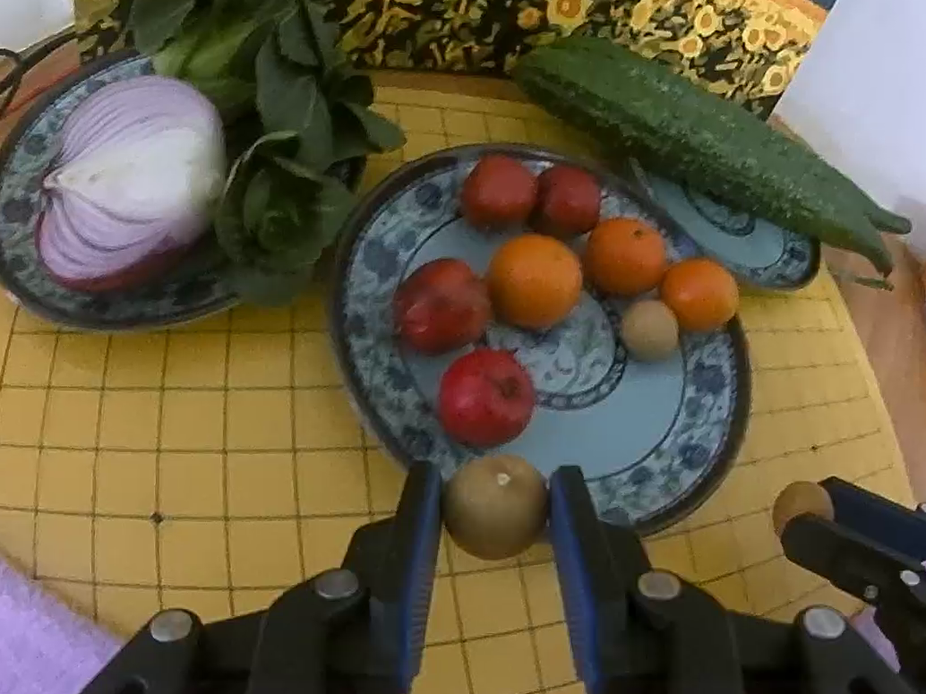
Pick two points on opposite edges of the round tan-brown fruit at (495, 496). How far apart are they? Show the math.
Actual size ≈ 2.3 cm
Endpoints: (495, 454), (495, 559)
Apparent size = 559 - 454 = 105 px
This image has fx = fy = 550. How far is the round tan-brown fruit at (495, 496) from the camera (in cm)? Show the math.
Distance from the camera = focal length × actual size / apparent size = 550 × 2.3 / 105 = 12.0 cm
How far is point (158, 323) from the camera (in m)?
0.154
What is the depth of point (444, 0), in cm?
25.5
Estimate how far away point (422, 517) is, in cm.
9.8
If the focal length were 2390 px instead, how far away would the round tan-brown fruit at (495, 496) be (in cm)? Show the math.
Distance from the camera = focal length × actual size / apparent size = 2390 × 2.3 / 105 = 52.4 cm
